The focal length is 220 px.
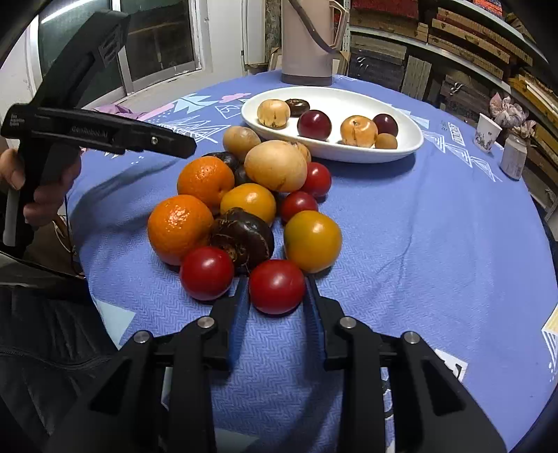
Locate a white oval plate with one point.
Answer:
(412,143)

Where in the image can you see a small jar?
(513, 157)

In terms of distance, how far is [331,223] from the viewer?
0.122 meters

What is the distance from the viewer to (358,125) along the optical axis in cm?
20.4

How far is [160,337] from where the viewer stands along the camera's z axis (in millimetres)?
70

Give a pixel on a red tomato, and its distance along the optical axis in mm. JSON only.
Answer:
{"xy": [277, 286], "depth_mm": 103}

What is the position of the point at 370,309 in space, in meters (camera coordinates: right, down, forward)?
(0.059, 0.050, 0.117)

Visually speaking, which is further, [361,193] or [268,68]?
[268,68]

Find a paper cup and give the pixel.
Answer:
(487, 132)

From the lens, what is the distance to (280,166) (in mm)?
137

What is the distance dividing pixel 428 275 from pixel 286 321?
0.112 metres

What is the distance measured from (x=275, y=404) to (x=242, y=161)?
0.203 m

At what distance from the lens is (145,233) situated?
6.24 inches

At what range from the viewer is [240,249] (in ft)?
0.381

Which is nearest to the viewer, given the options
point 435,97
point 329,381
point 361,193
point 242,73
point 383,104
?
point 329,381

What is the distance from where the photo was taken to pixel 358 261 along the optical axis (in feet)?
0.467

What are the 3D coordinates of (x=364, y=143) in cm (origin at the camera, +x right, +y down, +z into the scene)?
(9.6, -9.3, 20.4)

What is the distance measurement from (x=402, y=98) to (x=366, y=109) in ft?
1.119

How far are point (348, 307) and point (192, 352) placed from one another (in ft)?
0.313

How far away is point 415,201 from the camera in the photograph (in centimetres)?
18.3

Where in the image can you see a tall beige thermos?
(307, 42)

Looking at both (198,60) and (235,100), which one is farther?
(198,60)
